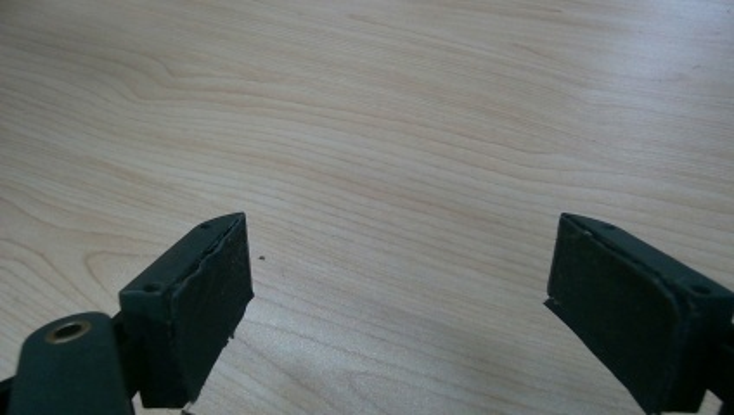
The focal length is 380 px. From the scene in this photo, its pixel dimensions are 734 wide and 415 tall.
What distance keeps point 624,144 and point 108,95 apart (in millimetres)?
282

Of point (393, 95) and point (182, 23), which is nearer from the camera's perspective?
point (393, 95)

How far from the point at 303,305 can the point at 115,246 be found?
8.5 centimetres

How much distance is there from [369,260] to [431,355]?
0.137ft

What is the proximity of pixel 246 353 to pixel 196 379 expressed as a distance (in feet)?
0.189

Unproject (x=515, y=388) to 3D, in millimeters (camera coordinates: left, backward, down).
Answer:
(-47, -118, 57)

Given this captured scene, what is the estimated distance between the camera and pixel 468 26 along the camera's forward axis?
25.6 centimetres

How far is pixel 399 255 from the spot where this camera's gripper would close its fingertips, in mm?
38

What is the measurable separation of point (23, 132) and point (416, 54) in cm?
22.5

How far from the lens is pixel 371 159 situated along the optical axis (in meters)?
0.181

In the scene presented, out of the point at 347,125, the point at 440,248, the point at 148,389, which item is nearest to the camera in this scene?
the point at 148,389

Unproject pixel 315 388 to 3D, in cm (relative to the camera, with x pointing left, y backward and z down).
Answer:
(1.6, -11.9, 5.8)

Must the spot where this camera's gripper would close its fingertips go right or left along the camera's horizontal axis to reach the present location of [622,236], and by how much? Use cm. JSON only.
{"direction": "right", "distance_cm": 4.4}

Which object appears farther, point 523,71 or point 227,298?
point 523,71

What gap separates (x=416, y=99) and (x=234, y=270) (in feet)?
0.500

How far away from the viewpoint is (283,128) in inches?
7.72

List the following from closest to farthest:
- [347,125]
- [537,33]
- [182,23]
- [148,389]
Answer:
[148,389]
[347,125]
[537,33]
[182,23]

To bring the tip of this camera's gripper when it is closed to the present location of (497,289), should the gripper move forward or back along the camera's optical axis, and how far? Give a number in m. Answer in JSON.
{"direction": "forward", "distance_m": 0.026}

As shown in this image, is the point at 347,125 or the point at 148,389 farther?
the point at 347,125

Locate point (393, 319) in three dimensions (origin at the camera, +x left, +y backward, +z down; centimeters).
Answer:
(-1.0, -13.3, 4.0)

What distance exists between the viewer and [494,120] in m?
0.196

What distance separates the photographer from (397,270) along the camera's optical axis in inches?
5.68

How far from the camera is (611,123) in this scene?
193 millimetres

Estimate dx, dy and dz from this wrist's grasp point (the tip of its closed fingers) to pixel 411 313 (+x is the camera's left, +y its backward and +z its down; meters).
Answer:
(-0.007, -0.021, 0.031)

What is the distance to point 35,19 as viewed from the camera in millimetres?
278

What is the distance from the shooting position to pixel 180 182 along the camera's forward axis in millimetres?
175

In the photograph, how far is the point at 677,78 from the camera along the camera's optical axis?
0.215 meters
